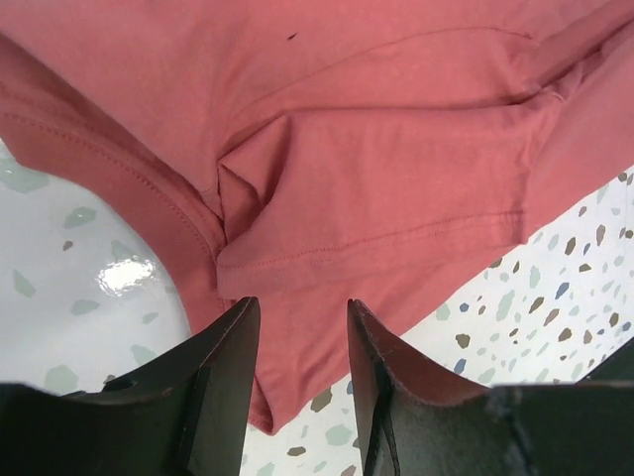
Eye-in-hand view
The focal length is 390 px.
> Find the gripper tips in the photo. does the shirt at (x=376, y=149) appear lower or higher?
higher
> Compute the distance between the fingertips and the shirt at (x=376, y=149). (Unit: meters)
0.096m
